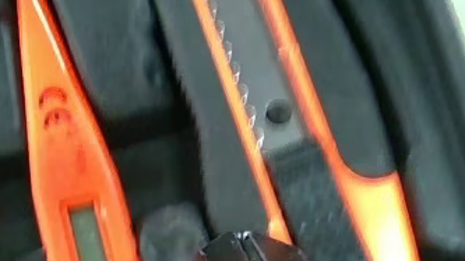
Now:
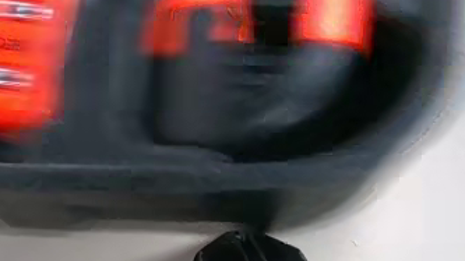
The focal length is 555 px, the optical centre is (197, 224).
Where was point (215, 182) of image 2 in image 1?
out of view
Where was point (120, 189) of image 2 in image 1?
out of view
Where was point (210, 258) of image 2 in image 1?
on the gripper
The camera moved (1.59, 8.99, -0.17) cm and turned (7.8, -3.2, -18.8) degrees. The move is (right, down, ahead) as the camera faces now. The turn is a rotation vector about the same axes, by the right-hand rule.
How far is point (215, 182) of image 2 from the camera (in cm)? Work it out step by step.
Match in image 1: out of view, so can't triangulate
Depth ≈ 7.0 cm
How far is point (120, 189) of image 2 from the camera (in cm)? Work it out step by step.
Match in image 1: out of view, so can't triangulate
Depth ≈ 7.1 cm
